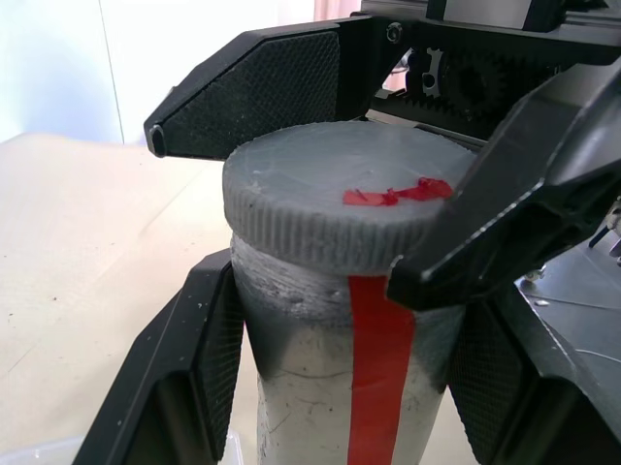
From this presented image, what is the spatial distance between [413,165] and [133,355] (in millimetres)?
60

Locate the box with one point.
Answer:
(39,453)

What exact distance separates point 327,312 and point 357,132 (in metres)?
0.04

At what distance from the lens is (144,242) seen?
417mm

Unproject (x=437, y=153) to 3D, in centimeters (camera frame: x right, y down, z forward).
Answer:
(2.5, -1.6, 7.6)

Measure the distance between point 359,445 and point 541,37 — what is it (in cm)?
9.7

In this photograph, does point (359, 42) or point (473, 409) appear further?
point (359, 42)

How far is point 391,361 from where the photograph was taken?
68 mm

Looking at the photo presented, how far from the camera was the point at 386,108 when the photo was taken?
12.4cm

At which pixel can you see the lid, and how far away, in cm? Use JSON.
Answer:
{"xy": [340, 208], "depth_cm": 5.7}

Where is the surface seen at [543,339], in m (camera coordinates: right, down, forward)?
(0.039, 0.018, 0.062)

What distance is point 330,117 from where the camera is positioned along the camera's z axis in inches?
3.95

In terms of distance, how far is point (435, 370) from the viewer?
0.244 feet

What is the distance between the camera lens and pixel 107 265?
375mm

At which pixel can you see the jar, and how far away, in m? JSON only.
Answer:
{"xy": [340, 387], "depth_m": 0.071}

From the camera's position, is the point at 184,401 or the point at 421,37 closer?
the point at 184,401

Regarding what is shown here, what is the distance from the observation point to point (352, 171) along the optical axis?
0.07 meters

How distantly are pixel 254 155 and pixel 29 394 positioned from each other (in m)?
0.27

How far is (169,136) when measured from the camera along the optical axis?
0.07m
